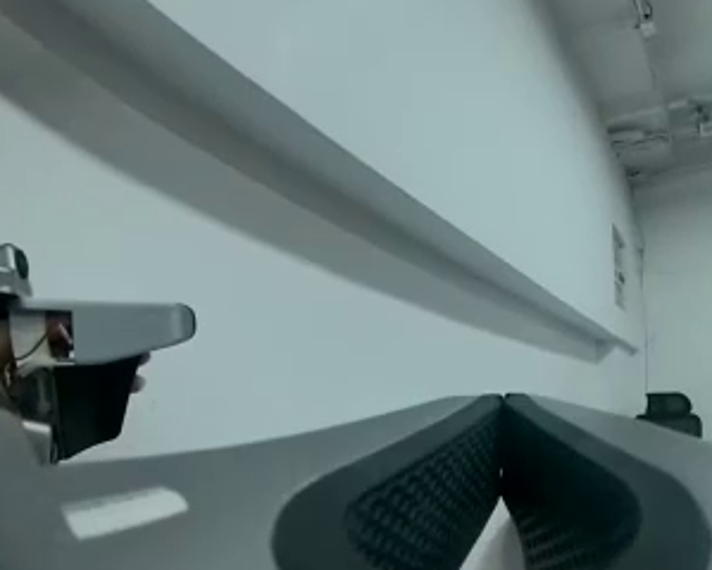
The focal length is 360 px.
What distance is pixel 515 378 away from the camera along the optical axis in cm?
119.3

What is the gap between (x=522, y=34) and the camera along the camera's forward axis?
1.084 metres

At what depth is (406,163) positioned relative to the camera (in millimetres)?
666

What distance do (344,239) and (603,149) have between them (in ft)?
6.687

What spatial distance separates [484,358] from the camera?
3.551 ft

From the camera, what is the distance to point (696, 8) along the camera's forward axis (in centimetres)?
97.2

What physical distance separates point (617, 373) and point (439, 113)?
84.66 inches

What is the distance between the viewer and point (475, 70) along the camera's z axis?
84.4 cm

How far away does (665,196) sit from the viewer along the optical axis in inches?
84.86

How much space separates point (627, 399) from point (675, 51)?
95.27 inches

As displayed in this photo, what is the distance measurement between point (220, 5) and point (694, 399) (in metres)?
3.044

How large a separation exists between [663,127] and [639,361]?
70.87 inches

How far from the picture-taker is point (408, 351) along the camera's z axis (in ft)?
2.882

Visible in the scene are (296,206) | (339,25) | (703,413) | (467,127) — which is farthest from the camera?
(703,413)

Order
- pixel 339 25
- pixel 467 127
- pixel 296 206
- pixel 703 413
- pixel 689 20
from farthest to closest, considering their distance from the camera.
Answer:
pixel 703 413 > pixel 689 20 > pixel 467 127 > pixel 296 206 > pixel 339 25

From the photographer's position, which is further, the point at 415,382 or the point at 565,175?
the point at 565,175

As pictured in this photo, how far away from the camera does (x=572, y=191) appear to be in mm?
1308

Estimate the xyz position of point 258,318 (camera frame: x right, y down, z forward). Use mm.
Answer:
(-169, 58, 663)

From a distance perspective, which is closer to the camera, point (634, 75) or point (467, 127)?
point (467, 127)

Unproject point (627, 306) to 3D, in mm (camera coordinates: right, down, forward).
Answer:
(1721, 211, 1885)

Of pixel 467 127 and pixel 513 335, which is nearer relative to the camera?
pixel 467 127

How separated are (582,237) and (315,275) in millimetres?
1219

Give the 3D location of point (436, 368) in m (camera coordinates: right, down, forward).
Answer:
(0.202, 0.223, 0.939)
